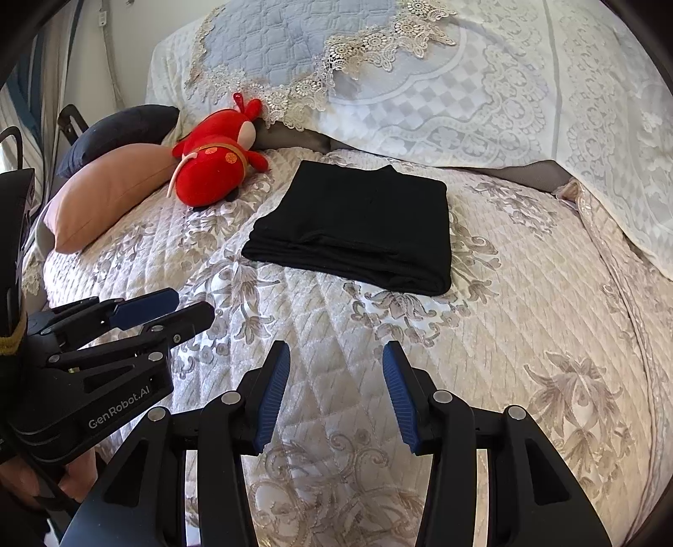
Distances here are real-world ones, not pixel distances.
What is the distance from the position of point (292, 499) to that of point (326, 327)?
0.135 metres

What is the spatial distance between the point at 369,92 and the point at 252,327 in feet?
1.509

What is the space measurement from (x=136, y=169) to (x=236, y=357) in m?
0.540

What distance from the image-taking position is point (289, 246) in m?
0.255

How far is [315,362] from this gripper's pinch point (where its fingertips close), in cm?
6.3

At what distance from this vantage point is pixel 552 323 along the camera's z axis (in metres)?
0.178

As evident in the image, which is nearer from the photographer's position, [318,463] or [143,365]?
[143,365]

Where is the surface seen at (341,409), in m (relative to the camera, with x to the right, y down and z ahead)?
(0.005, 0.085, 0.159)

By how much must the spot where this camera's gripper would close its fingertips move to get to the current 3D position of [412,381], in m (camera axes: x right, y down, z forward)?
(0.028, 0.001, -0.040)

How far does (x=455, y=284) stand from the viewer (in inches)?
8.85

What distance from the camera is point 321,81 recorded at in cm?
41.9

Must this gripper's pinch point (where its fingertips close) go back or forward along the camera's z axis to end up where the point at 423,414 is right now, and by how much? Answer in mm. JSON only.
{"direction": "back", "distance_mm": 56}

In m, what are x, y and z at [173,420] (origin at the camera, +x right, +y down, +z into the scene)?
(-0.054, 0.047, 0.066)

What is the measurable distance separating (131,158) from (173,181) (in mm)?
234

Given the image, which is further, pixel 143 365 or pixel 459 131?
pixel 459 131

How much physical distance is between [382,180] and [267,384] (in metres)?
0.304

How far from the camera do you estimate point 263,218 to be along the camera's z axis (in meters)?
0.270

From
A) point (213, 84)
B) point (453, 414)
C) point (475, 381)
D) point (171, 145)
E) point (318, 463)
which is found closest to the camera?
point (453, 414)

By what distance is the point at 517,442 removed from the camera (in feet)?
0.169

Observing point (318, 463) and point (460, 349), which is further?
point (460, 349)

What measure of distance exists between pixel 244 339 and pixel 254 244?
0.114 meters

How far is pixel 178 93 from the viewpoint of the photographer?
53.3 cm

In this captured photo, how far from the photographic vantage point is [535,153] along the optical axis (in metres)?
0.308

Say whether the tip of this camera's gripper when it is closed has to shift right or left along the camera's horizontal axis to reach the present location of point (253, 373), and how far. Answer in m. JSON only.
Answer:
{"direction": "left", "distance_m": 0.033}

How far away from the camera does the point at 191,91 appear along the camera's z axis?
0.516 metres

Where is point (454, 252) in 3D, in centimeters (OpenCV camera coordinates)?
(12.9, -3.2, 25.5)

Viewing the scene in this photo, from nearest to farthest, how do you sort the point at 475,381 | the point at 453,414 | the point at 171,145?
the point at 453,414, the point at 475,381, the point at 171,145
